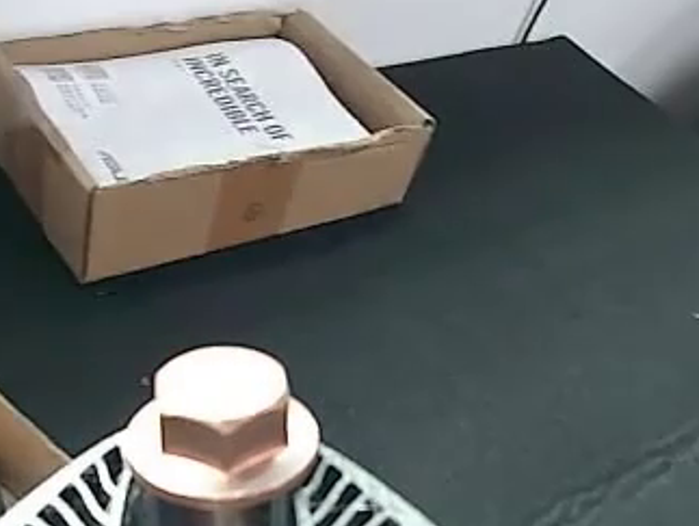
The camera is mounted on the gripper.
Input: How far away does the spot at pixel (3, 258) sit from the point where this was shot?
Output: About 40.2 centimetres from the camera.
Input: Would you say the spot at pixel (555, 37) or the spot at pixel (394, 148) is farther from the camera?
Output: The spot at pixel (555, 37) is farther.
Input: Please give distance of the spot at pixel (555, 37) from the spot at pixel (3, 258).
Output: ~46.9 centimetres
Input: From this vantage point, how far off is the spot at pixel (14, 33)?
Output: Maybe 43.8 centimetres.
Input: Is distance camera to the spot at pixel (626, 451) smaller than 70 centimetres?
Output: yes
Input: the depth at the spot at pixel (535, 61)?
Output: Around 77.1 centimetres.
